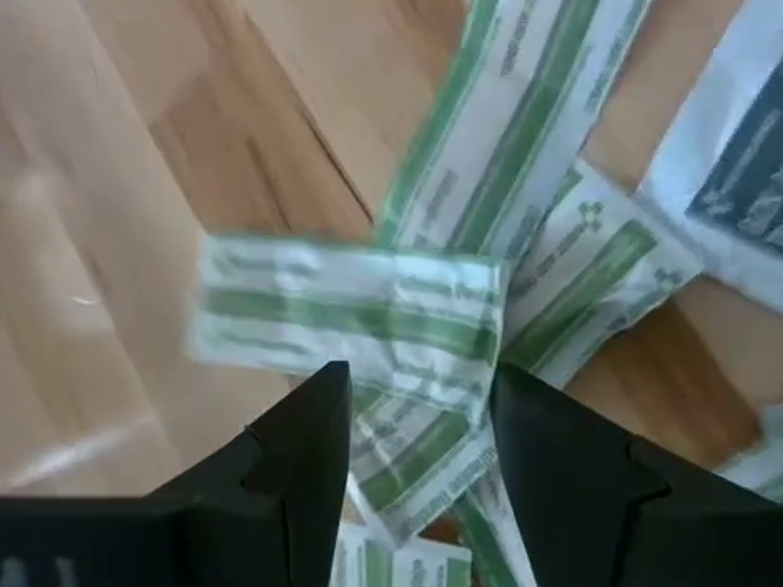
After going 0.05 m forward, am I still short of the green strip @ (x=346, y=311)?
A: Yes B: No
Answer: B
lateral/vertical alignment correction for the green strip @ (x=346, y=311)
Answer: Left: 0.019 m, then up: 0.008 m
